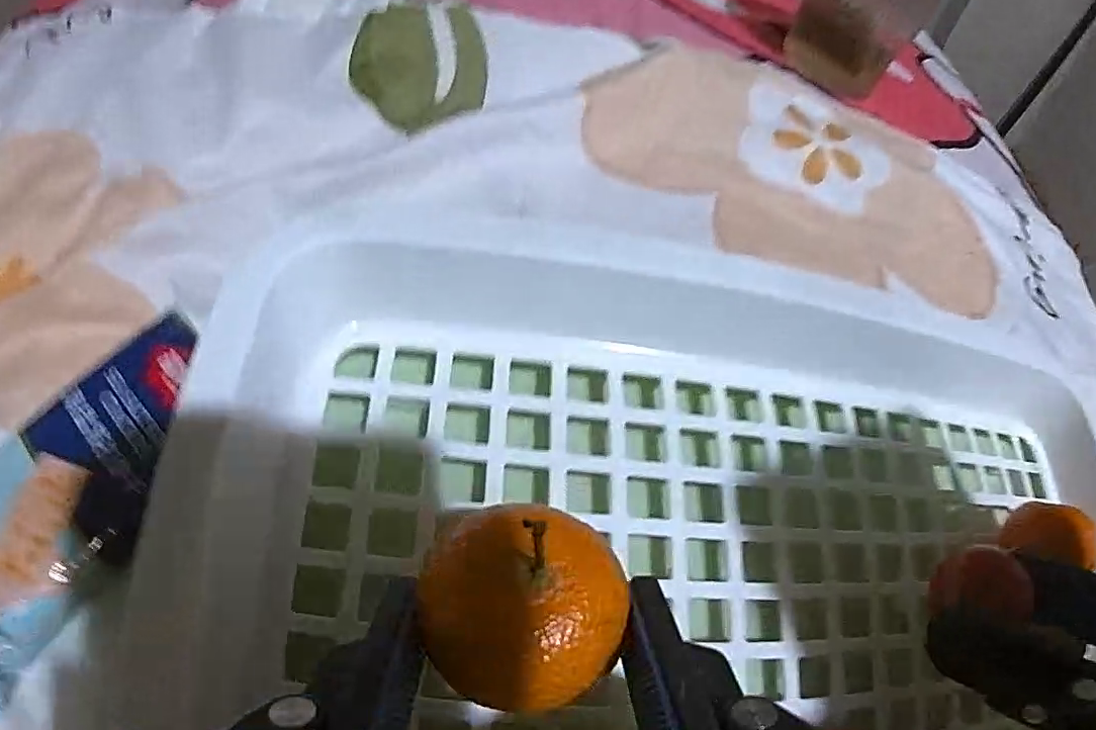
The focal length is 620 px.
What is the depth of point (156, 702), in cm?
9.6
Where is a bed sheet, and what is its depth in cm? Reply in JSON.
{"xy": [268, 55], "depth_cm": 22.3}
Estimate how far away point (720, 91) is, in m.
0.24
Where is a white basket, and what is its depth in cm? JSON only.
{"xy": [768, 452], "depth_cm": 16.8}
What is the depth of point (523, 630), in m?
0.10
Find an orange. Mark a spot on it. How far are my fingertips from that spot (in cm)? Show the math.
Where the fingertips would meet: pixel (518, 597), depth ≈ 13.1 cm
Orange: pixel (521, 594), depth ≈ 10.0 cm
Forward = object depth - fingertip depth = 10.0 - 13.1 = -3.1 cm
Right of the fingertips ≈ 0.1 cm
Down from the fingertips ≈ -0.9 cm
Total distance = √(forward² + right² + down²) = √((-3.1)² + 0.1² + (-0.9)²) = 3.2 cm
